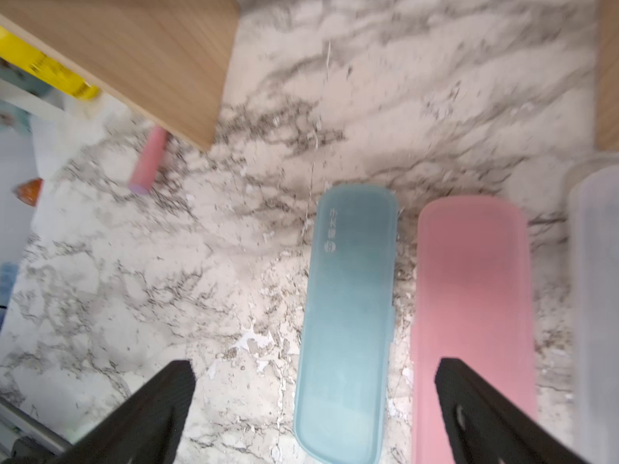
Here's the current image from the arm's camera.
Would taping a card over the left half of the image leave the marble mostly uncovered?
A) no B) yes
B

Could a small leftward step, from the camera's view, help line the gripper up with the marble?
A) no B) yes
A

